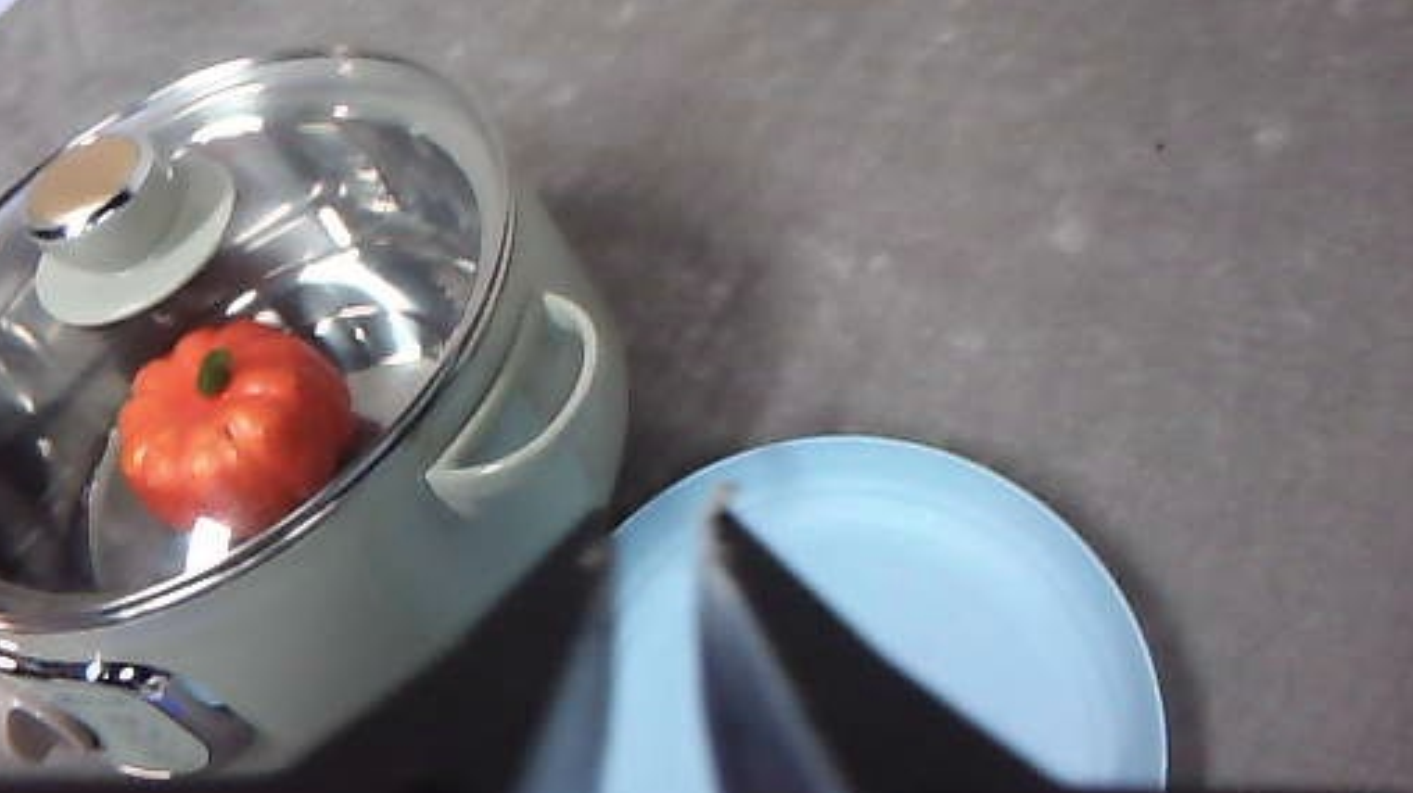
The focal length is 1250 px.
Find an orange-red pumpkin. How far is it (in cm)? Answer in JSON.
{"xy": [232, 421], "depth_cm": 42.7}
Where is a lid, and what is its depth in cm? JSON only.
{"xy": [349, 190], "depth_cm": 50.5}
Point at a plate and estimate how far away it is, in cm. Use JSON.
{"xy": [944, 607], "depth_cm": 41.9}
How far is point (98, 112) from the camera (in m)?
0.788
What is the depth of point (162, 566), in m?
0.451
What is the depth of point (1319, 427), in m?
0.424
